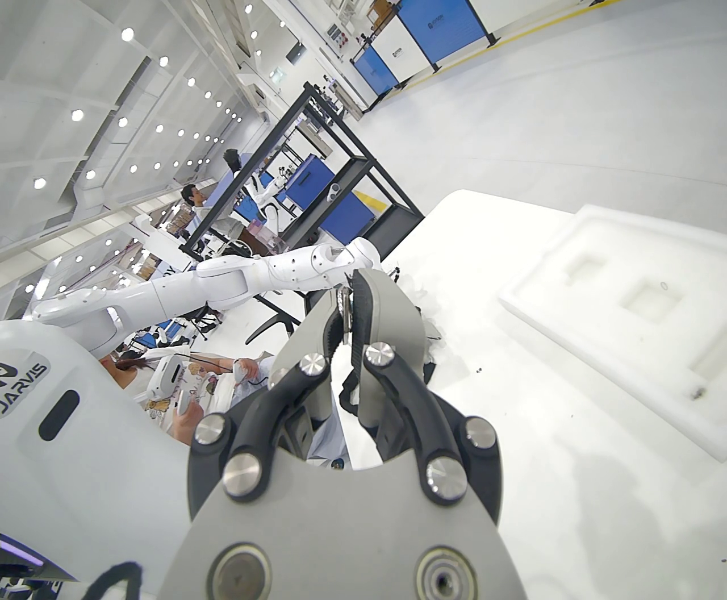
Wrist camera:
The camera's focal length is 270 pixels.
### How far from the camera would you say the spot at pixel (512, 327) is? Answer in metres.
0.43 m.

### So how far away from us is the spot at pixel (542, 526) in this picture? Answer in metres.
0.27 m.

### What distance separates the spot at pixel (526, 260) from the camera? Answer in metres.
0.48 m.

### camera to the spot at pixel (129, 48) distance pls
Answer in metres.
3.40 m.

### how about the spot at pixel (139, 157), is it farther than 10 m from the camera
No.

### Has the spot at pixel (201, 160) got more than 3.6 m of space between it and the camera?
Yes.

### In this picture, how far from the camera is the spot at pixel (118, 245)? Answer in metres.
5.13 m.

